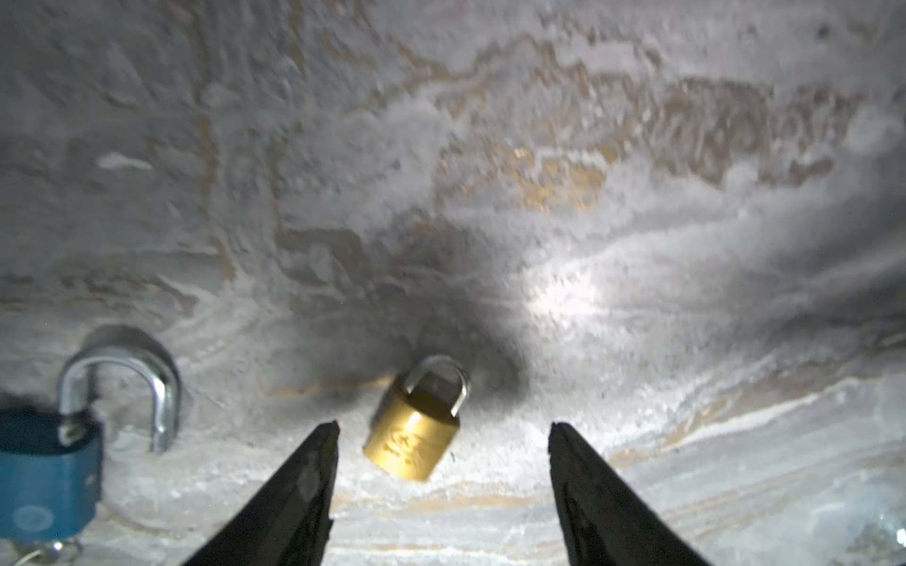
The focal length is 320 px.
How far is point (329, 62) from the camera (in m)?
0.085
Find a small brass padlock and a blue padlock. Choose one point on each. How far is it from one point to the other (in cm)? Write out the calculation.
Small brass padlock: pixel (416, 427), depth ~ 10.1 cm
Blue padlock: pixel (67, 468), depth ~ 10.2 cm
Offset across the image ~ 11.3 cm
Depth offset = 10.2 - 10.1 = 0.1 cm
Distance = sqrt(offset across the image**2 + depth offset**2) = sqrt(11.3**2 + 0.1**2) = 11.3 cm
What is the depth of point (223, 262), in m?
0.098
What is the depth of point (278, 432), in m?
0.113
